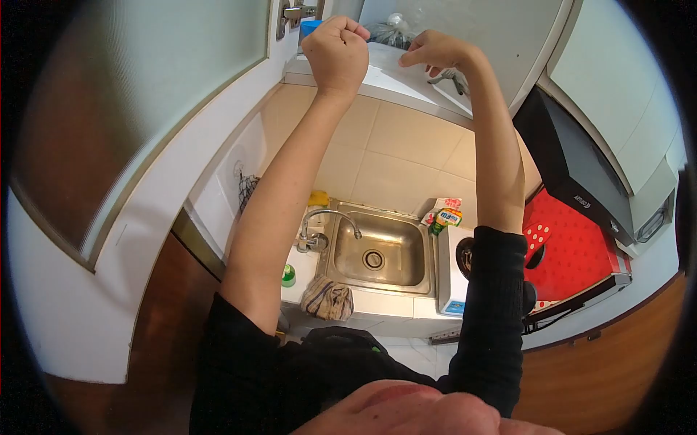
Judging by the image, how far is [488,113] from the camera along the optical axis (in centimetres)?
21.7

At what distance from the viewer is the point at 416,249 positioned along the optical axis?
1.007m

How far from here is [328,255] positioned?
87.1 cm

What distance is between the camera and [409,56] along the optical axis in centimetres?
25.2

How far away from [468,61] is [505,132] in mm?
102

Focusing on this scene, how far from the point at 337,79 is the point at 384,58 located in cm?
17.1

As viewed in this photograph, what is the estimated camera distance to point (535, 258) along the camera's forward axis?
2.370 feet

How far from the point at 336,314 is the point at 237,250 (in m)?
0.565

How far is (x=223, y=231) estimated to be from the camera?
27.9 cm

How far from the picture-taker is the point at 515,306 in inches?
7.62

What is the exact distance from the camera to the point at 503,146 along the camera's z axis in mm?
221

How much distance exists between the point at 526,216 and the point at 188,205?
119.0cm

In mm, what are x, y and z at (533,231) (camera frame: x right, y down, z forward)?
(842, 52, 775)

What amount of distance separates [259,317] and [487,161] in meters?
0.337

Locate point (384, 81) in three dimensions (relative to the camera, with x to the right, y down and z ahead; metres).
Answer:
(0.051, -0.204, 0.281)

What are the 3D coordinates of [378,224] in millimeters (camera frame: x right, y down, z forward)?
(138, 21, 1073)

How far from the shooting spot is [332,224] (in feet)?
3.051
